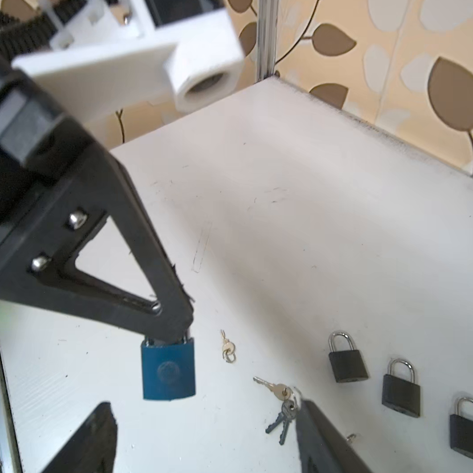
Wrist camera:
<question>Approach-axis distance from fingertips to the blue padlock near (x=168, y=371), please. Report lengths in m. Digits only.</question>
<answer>0.035</answer>
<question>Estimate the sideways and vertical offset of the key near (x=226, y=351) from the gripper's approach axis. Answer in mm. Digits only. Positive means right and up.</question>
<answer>[26, -170]</answer>
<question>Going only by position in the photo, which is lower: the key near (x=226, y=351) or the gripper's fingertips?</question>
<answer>the gripper's fingertips</answer>
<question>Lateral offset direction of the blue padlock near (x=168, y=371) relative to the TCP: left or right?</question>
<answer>left</answer>
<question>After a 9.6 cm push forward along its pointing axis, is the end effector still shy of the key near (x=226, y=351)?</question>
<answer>yes</answer>
